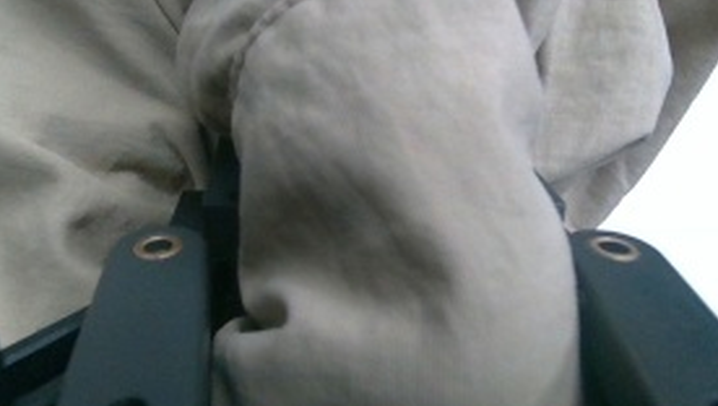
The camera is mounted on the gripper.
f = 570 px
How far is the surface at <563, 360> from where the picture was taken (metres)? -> Roughly 0.067m from the viewpoint.
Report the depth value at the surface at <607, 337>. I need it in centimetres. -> The camera is 6.7cm from the surface at <607, 337>.
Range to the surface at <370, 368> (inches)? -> 2.5in, roughly.
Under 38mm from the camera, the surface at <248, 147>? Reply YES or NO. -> NO
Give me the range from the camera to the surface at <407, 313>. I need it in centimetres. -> I'd say 6.6cm.
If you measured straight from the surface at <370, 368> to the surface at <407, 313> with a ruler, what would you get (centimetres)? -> About 0.8cm, straight-line.
